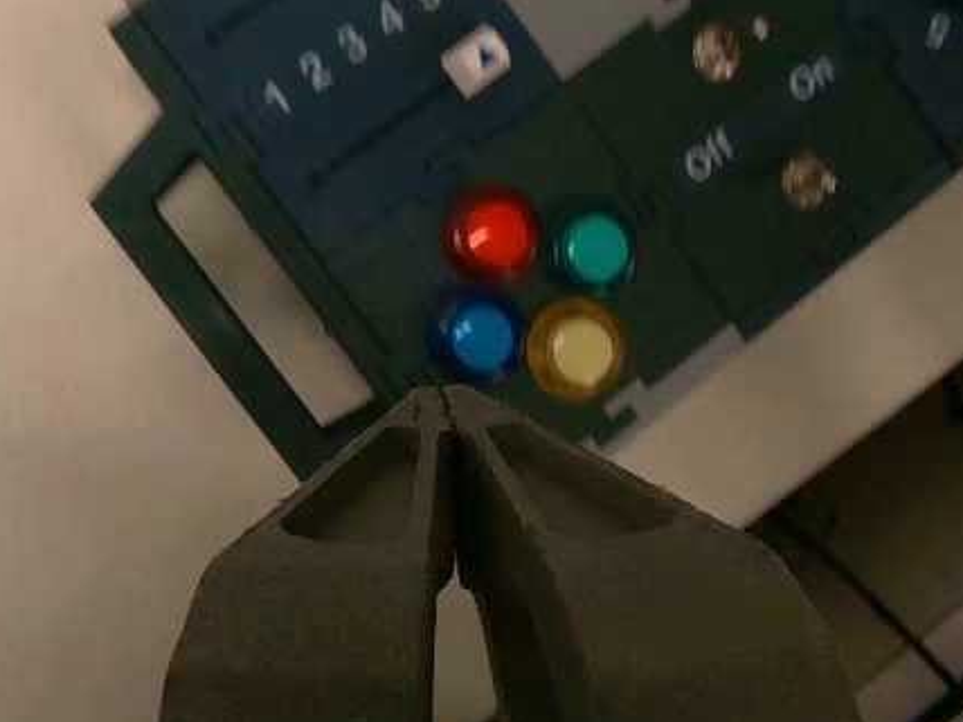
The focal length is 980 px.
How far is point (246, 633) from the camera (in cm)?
7.3
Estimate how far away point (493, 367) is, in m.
0.310
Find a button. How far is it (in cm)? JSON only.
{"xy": [493, 219], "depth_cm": 30.9}
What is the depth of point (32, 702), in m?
0.382
